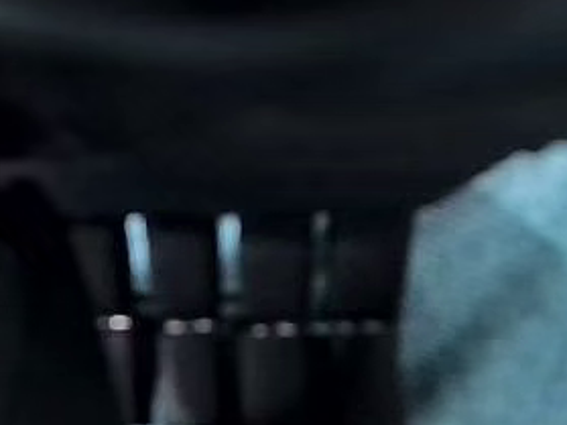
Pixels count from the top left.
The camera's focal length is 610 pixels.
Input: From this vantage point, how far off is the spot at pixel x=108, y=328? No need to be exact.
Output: 9 cm.
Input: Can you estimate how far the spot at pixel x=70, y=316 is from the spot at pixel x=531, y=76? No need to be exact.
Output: 5 cm.
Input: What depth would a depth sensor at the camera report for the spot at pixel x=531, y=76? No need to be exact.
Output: 5 cm.
